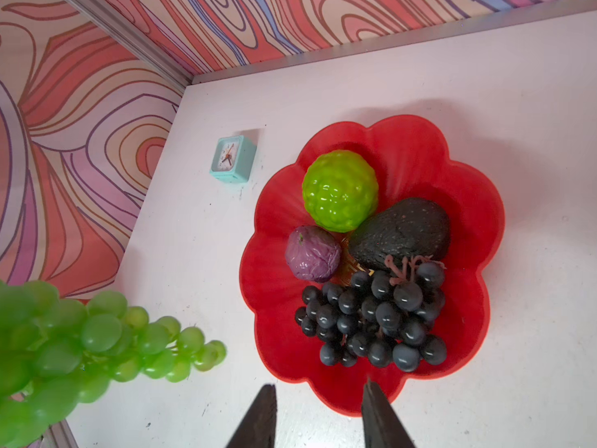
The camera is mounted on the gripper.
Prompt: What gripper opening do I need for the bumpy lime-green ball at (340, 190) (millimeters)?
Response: 72 millimeters, roughly.

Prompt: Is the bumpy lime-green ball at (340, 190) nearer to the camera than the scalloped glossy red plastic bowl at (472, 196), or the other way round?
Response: Closer: the scalloped glossy red plastic bowl

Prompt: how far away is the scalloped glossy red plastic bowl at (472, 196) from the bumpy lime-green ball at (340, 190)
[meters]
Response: Somewhere around 0.110 meters.

